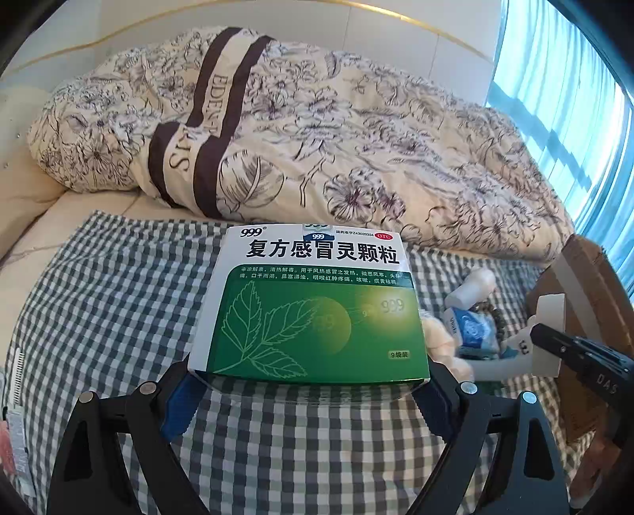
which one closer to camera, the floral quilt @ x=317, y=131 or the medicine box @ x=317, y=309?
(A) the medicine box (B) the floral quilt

A

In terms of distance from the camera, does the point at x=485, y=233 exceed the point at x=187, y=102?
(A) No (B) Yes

A

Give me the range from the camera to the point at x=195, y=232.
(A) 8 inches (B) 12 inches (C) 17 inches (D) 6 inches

B

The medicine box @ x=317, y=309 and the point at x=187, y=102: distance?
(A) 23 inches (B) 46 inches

A

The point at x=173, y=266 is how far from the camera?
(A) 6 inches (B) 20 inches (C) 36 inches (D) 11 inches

D

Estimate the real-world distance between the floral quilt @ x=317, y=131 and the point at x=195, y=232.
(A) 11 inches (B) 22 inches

A

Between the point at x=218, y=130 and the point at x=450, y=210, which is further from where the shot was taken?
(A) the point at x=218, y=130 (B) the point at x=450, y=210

A

